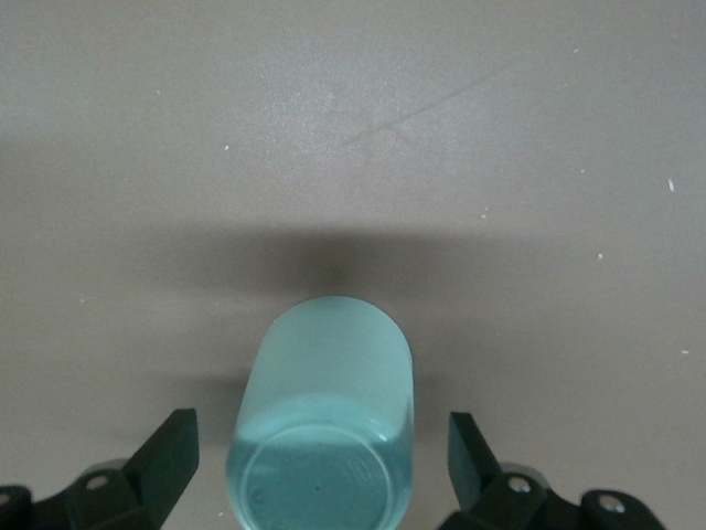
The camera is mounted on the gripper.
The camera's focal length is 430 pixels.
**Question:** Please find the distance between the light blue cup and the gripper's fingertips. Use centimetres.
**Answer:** roughly 4.8 centimeters

